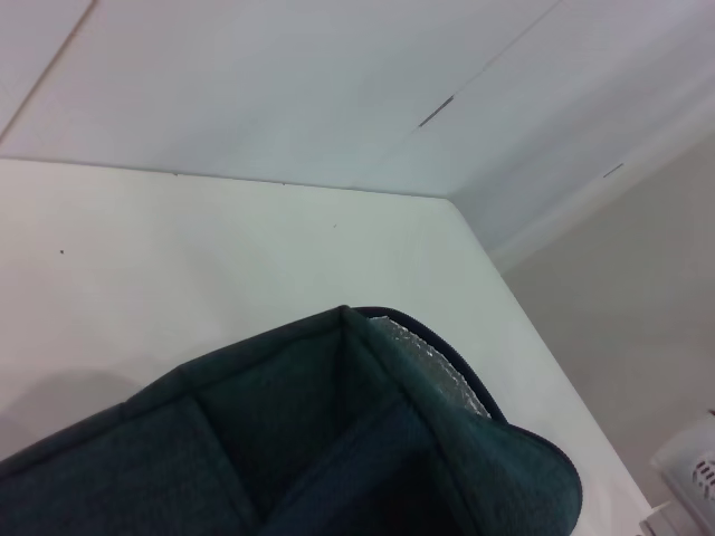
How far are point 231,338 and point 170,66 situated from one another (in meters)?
0.177

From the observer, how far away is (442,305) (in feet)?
2.389

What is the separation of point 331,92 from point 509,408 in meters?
0.377

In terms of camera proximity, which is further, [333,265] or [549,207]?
[549,207]

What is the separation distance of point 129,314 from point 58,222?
0.226 ft

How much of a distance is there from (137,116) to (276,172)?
177 mm

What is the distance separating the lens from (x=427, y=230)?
809 millimetres

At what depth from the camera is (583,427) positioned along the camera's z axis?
81.6 centimetres

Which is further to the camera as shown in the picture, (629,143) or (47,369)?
(629,143)

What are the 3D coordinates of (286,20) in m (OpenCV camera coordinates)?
(-0.039, -0.154, 0.420)

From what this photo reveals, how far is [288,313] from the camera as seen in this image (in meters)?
0.521

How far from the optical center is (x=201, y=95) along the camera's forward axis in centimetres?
44.8

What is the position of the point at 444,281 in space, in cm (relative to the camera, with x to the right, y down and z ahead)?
(10.5, 1.2, 76.2)

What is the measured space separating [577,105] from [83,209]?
0.605m

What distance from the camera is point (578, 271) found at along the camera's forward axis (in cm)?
151.1

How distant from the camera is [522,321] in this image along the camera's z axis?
34.34 inches

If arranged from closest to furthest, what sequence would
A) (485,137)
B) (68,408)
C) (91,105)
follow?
(68,408) < (91,105) < (485,137)

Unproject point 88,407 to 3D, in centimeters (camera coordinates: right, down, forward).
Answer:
(-13.4, 7.0, 35.2)

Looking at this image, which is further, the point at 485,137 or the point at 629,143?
the point at 629,143

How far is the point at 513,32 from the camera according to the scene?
57.5 centimetres

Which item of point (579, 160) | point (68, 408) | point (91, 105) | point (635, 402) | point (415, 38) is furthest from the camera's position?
point (635, 402)

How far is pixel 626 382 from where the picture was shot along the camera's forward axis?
4.915 ft

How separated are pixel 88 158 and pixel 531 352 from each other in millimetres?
574
